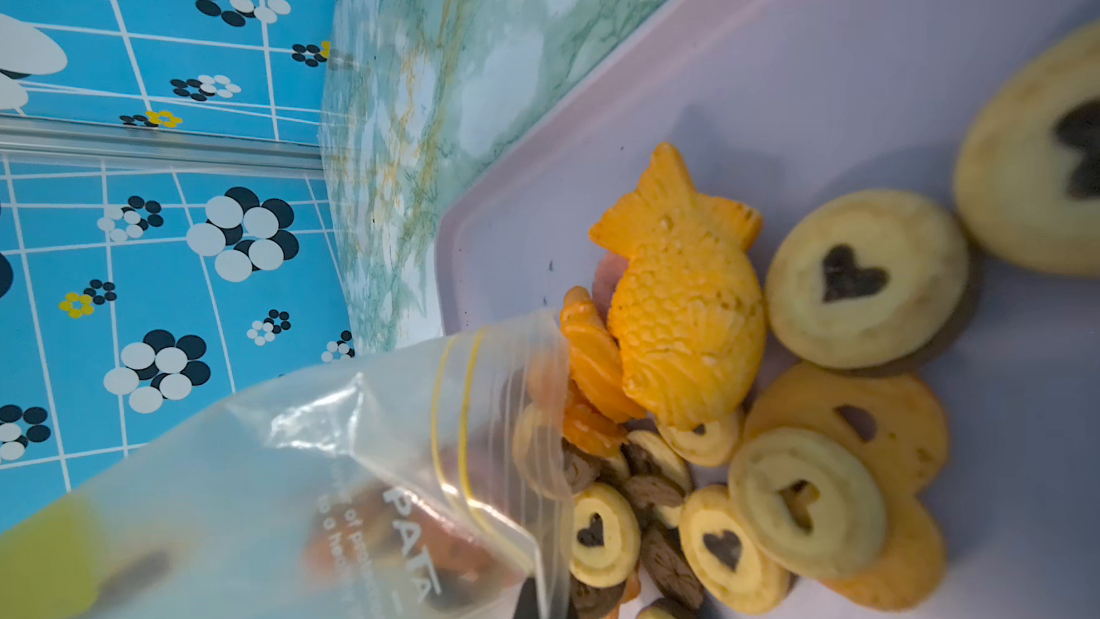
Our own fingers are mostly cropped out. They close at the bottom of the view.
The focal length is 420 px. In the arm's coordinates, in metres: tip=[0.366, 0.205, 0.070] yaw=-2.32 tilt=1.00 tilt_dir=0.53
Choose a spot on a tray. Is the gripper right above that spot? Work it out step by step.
Tray: pixel (808, 99)
Where the gripper would land: (676, 529)
Gap right in the picture ~ 0.017 m
Gap up in the picture ~ 0.105 m
Picture right, in the arm's axes = (cos(yaw), sin(yaw)) = (cos(-2.32), sin(-2.32)) = (-0.681, -0.732)
Picture up, in the arm's axes = (-sin(yaw), cos(yaw)) = (0.732, -0.681)
Move = gap right * picture right + gap up * picture up = 0.017 * (-0.681, -0.732) + 0.105 * (0.732, -0.681) = (0.065, -0.084) m
Target = tip + move = (0.366, 0.205) + (0.065, -0.084) = (0.431, 0.121) m
Distance to move = sqrt(0.065**2 + (-0.084)**2) = 0.106 m
Lined up (within 0.02 m)? 0.106 >= 0.02, so no
